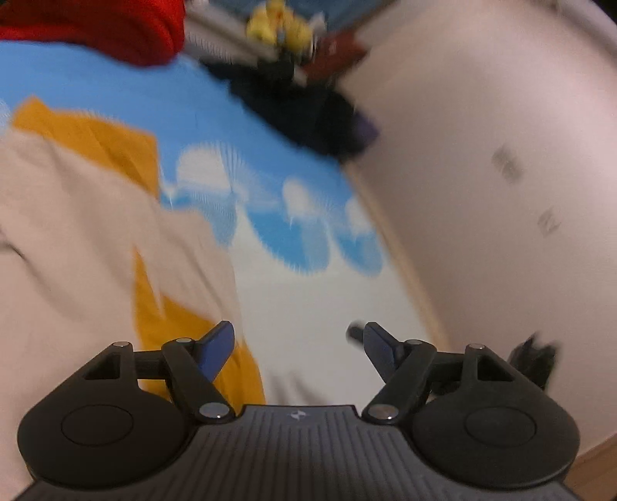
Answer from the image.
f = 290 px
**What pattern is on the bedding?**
It has rounded, petal-like shapes in blue and white.

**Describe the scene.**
An open black gripper is over what looks like a bed with blue and white bedding, next to a pale wall. A beige and mustard cloth lies on the left, with a red item beyond it. Dark and yellow items are blurred in the background.

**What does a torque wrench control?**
How tightly a fastener is turned

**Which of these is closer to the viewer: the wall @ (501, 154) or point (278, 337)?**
Point (278, 337) is in front.

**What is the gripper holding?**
The gripper isn't holding anything; its fingers are open and apart.

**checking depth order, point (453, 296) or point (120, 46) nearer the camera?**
Point (120, 46) is closest.

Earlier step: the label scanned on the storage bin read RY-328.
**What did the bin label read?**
The bin label read RY-328.

